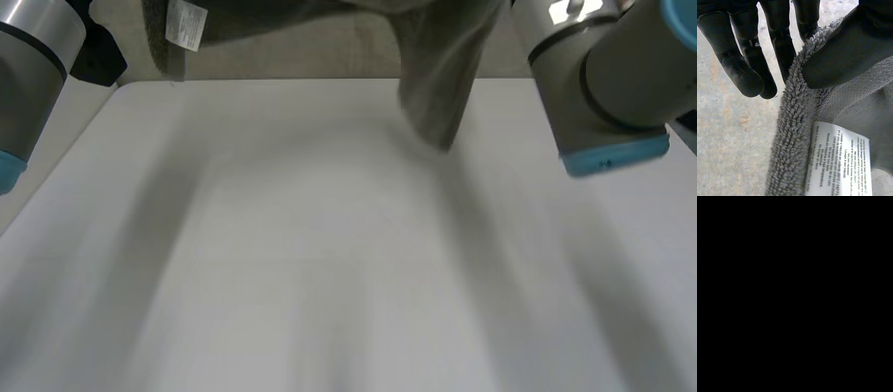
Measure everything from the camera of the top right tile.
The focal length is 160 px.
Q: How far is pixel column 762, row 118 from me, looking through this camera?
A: 55.9 cm
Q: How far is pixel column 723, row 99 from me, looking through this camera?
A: 54.4 cm
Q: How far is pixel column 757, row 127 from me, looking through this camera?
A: 54.9 cm
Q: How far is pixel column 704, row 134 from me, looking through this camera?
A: 50.9 cm
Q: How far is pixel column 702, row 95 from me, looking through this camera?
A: 53.3 cm
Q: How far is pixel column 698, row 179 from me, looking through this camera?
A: 48.0 cm
